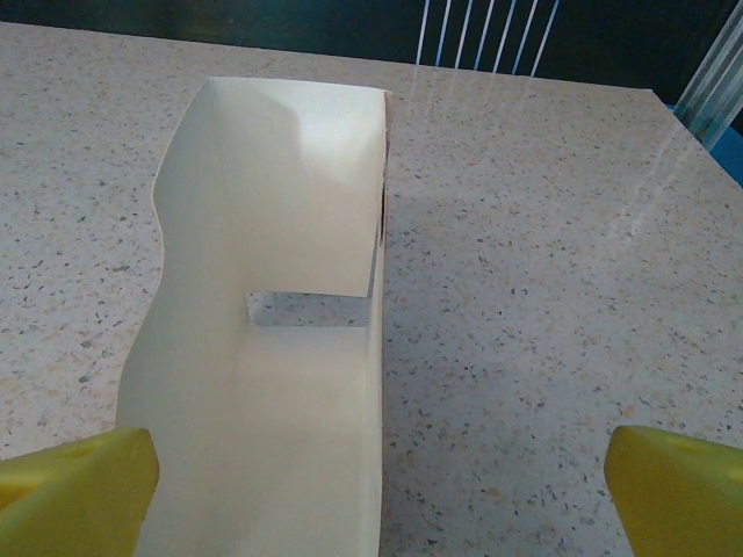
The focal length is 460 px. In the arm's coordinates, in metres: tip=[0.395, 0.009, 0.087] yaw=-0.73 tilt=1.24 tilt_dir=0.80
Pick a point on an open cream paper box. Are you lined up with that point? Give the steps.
Open cream paper box: pixel (267, 441)
Going straight down, the gripper lands at: (353, 552)
Error right in the image ~ -0.033 m
Error up in the image ~ 0.036 m
Image right, in the arm's axes = (cos(yaw), sin(yaw)) = (cos(-0.73), sin(-0.73)) = (0.745, -0.667)
Image up, in the arm's axes = (-sin(yaw), cos(yaw)) = (0.667, 0.745)
Move = error right * image right + error up * image up = -0.033 * (0.745, -0.667) + 0.036 * (0.667, 0.745) = (-0.001, 0.049) m
Target = tip + move = (0.395, 0.009) + (-0.001, 0.049) = (0.394, 0.058) m
Length of the move = sqrt((-0.001)**2 + 0.049**2) = 0.049 m
Lined up (within 0.02 m)? 0.049 >= 0.02, so no
